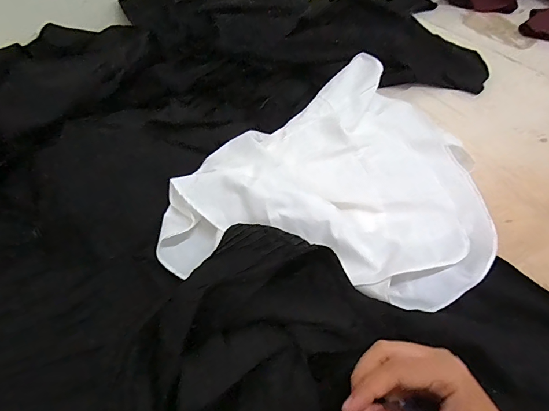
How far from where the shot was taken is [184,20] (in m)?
0.869

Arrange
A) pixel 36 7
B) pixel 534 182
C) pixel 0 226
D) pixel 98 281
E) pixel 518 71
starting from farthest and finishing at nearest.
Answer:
pixel 36 7 > pixel 518 71 > pixel 534 182 > pixel 0 226 > pixel 98 281

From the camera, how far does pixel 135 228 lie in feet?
1.445

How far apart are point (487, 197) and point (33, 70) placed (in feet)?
2.500

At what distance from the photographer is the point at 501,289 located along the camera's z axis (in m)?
0.384

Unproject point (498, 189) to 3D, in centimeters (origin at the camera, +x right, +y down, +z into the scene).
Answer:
(31.2, -2.3, 52.2)

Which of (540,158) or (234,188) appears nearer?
(234,188)

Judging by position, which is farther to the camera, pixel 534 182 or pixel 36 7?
pixel 36 7

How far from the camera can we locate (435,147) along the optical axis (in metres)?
0.502

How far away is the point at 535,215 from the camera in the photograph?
18.84 inches

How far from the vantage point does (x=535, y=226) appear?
466mm

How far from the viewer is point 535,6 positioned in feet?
2.801

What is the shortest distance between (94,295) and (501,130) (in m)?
0.641

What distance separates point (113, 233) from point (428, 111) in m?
0.541

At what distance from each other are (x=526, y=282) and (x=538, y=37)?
2.076ft

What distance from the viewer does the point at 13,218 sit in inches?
18.50

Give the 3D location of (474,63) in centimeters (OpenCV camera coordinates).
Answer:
(38.1, -27.1, 71.5)

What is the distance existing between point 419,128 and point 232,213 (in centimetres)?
28.6

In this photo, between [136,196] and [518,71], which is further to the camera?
[518,71]

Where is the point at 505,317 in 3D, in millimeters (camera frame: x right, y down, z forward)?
(225, 109, 365)

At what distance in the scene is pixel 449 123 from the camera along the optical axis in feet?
2.038

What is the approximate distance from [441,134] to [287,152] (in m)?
0.227

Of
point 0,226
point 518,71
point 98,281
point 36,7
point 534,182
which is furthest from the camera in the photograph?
point 36,7
